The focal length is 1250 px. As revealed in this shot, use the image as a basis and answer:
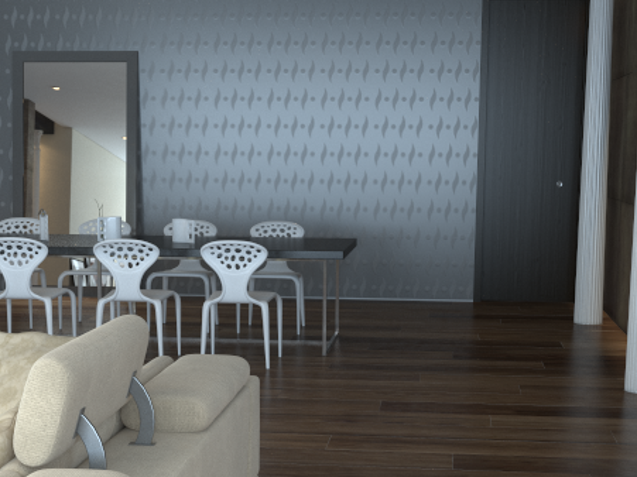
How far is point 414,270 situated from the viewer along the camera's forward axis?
11767 millimetres

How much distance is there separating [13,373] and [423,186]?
766cm

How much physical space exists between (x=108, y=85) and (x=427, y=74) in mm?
2977

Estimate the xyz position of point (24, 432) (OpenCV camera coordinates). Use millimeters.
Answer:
(-671, 443, 2829)

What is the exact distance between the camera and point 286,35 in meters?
11.7

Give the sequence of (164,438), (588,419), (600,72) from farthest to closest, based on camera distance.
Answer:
(600,72) > (588,419) > (164,438)

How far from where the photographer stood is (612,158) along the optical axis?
1092 cm

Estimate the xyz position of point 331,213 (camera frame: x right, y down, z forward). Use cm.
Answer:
(12, -23, 1181)

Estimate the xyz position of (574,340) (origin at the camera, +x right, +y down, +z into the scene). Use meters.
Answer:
(1.91, 0.77, 9.35)

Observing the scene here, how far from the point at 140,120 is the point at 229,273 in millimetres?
4268

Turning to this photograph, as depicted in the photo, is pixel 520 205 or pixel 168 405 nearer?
pixel 168 405

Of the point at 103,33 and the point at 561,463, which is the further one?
the point at 103,33

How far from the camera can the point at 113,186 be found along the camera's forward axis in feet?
39.0

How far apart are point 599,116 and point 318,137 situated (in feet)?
9.10

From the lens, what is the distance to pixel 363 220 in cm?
1178

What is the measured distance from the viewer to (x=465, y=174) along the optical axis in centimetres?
1166

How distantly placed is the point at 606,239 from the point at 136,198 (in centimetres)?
433

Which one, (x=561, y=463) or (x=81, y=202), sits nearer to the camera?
(x=561, y=463)

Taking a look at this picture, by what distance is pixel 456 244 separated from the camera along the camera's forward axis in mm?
11702

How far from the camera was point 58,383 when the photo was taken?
282cm

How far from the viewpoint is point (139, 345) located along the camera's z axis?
344 cm

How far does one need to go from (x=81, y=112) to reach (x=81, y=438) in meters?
9.26

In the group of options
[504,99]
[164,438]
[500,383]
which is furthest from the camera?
[504,99]
